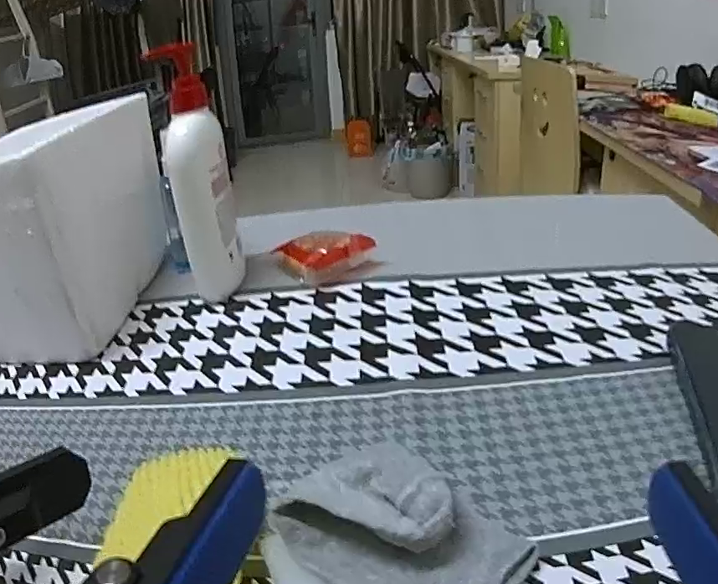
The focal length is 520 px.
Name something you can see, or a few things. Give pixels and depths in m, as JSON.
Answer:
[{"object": "grey sock", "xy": [424, 556], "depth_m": 0.189}, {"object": "yellow sleeve", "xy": [161, 490], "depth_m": 0.214}]

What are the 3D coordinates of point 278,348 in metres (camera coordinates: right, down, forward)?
(-0.054, 0.037, 0.339)

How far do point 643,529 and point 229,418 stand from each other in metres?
0.226

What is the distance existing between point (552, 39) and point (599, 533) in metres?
2.634

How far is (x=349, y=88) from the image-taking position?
140.51 inches

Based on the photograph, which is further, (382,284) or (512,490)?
(382,284)

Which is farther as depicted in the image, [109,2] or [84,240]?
[109,2]

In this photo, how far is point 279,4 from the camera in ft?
11.374

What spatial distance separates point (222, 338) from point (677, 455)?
30.0 centimetres

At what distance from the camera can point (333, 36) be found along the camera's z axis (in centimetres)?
355.9

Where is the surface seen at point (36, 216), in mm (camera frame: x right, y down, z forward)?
(-216, -51, 288)

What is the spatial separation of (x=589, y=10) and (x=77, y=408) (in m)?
2.415

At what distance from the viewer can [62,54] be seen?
10.800 feet

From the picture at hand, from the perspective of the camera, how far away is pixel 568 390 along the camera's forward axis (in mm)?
271

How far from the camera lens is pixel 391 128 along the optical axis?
343.5 cm

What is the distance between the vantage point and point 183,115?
345mm

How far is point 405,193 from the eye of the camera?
268.9 cm

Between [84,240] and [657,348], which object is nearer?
[657,348]
